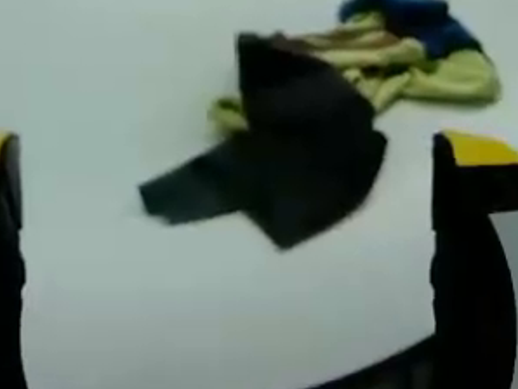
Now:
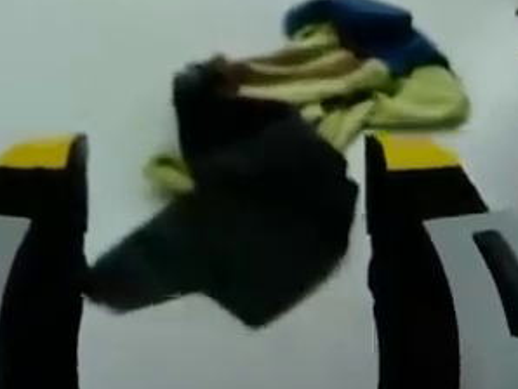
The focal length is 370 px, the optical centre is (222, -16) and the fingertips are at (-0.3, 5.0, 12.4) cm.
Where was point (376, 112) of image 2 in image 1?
[412, 84]
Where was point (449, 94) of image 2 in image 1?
[479, 73]
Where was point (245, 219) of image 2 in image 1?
[288, 154]
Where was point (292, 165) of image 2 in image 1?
[330, 116]
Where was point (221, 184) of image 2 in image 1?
[272, 126]
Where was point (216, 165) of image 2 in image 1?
[268, 110]
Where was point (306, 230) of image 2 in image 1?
[339, 168]
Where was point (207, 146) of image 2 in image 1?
[261, 90]
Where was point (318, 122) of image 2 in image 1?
[357, 81]
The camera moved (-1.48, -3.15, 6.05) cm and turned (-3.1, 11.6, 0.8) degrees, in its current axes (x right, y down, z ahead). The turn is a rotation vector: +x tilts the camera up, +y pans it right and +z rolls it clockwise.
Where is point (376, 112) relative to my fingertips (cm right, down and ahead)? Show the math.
In image 1: (412, 84)
Lens distortion: significant, but it mostly cancels in the depth
Corrected for the turn = (412, 84) rotated by (3.1, -11.6, -0.8) degrees = (325, 54)
Shift in y = 54 - 112 = -58 px
Pixels from centre = 54 - (-16) = 70 px
Depth = (focal length * move down - pixels from centre * move ahead) / shift = (370 * (-3.15) - 70 * 6.05) / (-58) = (-1165.5 - 423.5) / (-58) = -1589 / (-58) = 27.4 cm
Right of the camera ~ 12.7 cm
Down from the camera ~ 10.6 cm
Offset = (right, down, depth) - fingertips = (12.7, 10.6, 27.4) - (-0.3, 5.0, 12.4) = (13.0, 5.6, 15.0) cm
Between the fingers? no
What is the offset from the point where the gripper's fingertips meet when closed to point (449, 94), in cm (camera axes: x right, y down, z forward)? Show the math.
In image 1: (479, 73)
Lens distortion: too large to triangulate
Depth ~ 27.8 cm
Right of the camera ~ 20.5 cm
Down from the camera ~ 10.0 cm
Offset = (right, down, depth) - fingertips = (20.5, 10.0, 27.8) - (-0.3, 5.0, 12.4) = (20.8, 5.0, 15.4) cm
Between the fingers? no
